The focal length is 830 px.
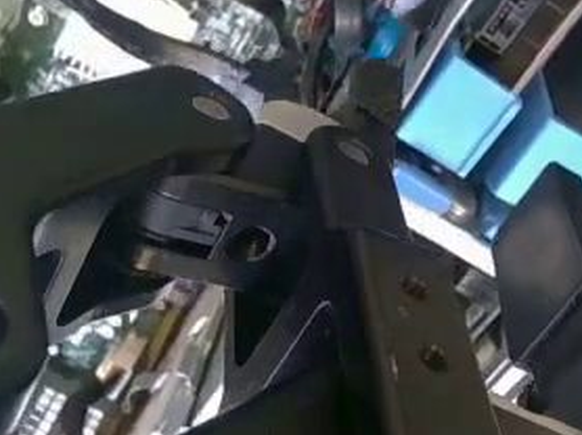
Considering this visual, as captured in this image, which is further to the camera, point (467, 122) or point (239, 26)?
point (239, 26)

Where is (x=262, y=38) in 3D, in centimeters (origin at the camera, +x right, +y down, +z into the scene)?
(-1.1, -7.3, 34.3)

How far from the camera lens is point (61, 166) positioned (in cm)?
8.8

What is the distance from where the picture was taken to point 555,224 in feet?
0.436

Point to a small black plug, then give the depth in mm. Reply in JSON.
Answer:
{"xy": [369, 82], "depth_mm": 139}

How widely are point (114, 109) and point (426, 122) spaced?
0.391 feet

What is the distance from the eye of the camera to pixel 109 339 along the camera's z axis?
427mm

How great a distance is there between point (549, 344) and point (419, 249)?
1.43 inches

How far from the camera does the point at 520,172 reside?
20.9cm

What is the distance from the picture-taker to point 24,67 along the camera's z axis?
366 mm

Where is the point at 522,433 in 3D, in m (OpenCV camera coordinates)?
(0.024, 0.023, 0.086)

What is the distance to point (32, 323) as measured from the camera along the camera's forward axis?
2.81 inches

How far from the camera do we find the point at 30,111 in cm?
9.4

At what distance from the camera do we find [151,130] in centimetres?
10.0

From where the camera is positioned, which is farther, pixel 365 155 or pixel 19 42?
pixel 19 42

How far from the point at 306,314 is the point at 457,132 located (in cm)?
11.8

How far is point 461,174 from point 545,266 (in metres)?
0.083

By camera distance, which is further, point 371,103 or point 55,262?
point 371,103
